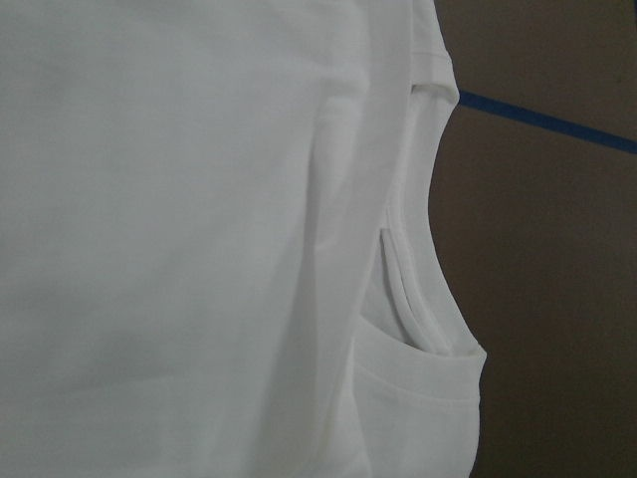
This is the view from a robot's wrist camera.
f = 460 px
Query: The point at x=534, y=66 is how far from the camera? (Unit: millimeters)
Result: About 307 mm
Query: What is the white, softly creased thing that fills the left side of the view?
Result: It is a piece of white fabric, which looks like a garment.
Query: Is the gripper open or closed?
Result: No gripper fingers can be seen in this photo, so it isn't possible to tell.
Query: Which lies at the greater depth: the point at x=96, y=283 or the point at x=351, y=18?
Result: The point at x=351, y=18
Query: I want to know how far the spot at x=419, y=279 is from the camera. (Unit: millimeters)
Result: About 237 mm
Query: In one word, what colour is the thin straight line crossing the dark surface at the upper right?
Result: Blue
